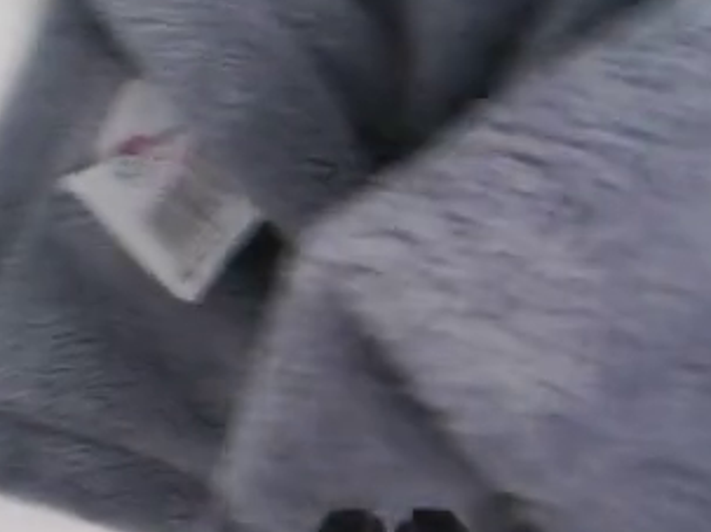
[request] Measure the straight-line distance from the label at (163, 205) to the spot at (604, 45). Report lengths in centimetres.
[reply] Close to 12.4 cm.
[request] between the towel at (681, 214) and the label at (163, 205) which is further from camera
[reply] That would be the label.
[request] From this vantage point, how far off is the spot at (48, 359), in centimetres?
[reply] About 24.4 cm.
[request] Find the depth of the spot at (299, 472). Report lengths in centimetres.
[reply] The depth is 15.1 cm.
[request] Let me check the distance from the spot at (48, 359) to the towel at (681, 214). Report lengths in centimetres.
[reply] About 16.0 cm.
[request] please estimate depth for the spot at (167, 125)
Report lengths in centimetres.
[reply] Approximately 23.8 cm.
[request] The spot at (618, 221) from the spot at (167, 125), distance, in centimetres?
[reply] About 13.8 cm.
